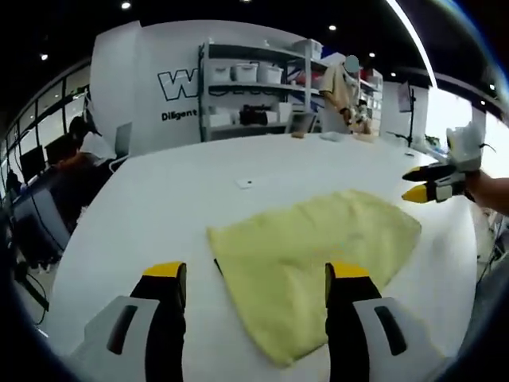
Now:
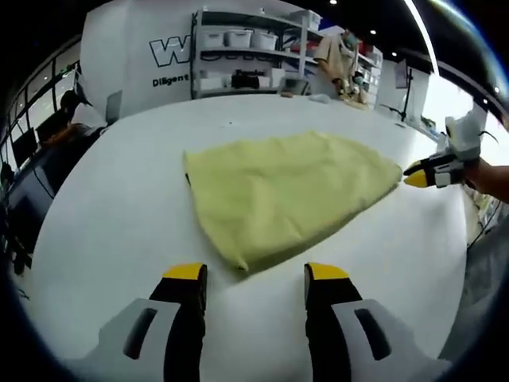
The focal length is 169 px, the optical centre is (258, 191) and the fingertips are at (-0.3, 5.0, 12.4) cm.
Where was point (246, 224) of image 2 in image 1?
[289, 326]
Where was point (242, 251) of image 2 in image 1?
[289, 352]
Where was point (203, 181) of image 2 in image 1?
[236, 273]
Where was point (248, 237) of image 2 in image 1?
[293, 338]
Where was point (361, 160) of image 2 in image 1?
[385, 222]
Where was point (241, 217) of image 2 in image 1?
[284, 321]
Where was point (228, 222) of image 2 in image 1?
[272, 325]
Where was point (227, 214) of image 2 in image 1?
[269, 316]
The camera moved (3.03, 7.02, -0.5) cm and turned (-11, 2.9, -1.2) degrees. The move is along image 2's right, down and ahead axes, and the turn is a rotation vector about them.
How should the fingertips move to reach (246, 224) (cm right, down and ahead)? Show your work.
Same point in image 1: (289, 326)
Lens distortion: too large to triangulate
Depth ~ 14.6 cm
Right of the camera ~ -1.1 cm
Down from the camera ~ 3.0 cm
From the fingertips = (right, down, depth) - fingertips = (-1.1, 3.0, 14.6) - (-0.3, 5.0, 12.4) = (-0.8, -2.0, 2.2) cm
Between the fingers? no
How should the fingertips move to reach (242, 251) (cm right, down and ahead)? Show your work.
Same point in image 1: (289, 352)
Lens distortion: too large to triangulate
Depth ~ 12.2 cm
Right of the camera ~ -1.2 cm
Down from the camera ~ 4.5 cm
From the fingertips = (right, down, depth) - fingertips = (-1.2, 4.5, 12.2) - (-0.3, 5.0, 12.4) = (-0.9, -0.5, -0.2) cm
Between the fingers? yes
